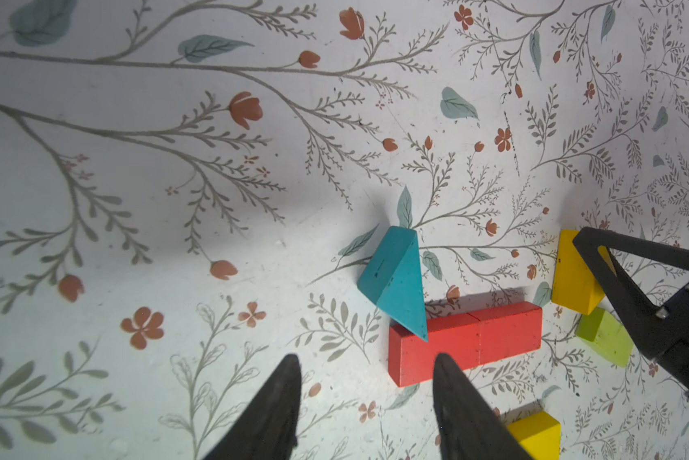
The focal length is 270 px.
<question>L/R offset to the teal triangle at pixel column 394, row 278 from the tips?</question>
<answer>Right by 0.5 inches.</answer>
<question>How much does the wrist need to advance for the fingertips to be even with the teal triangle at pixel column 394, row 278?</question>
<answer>~1.8 inches.</answer>
